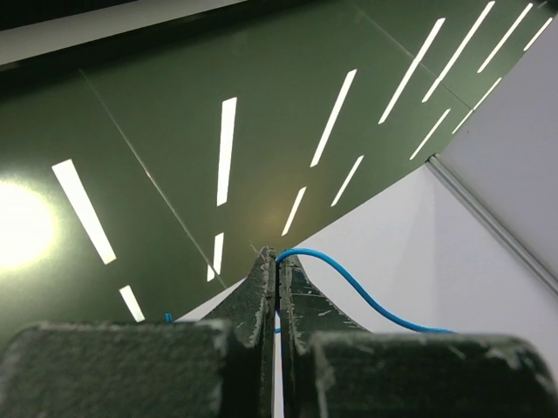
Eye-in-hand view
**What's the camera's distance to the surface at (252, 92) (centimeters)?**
125.3 cm

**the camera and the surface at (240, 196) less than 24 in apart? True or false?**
false

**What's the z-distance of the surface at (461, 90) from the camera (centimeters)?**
150.0 cm

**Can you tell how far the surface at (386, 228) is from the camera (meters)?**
0.936 m

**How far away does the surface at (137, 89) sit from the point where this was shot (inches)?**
45.7 in

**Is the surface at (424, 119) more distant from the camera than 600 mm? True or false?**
true

